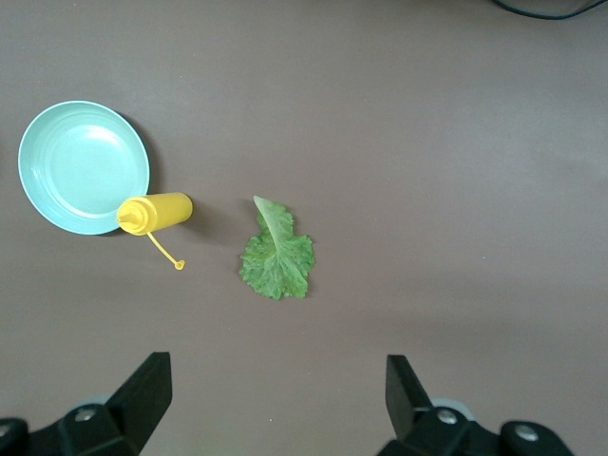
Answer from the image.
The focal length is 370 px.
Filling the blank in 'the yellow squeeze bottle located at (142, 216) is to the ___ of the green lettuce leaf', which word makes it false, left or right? Right
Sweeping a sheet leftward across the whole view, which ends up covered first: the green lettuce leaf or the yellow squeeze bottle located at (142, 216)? The green lettuce leaf
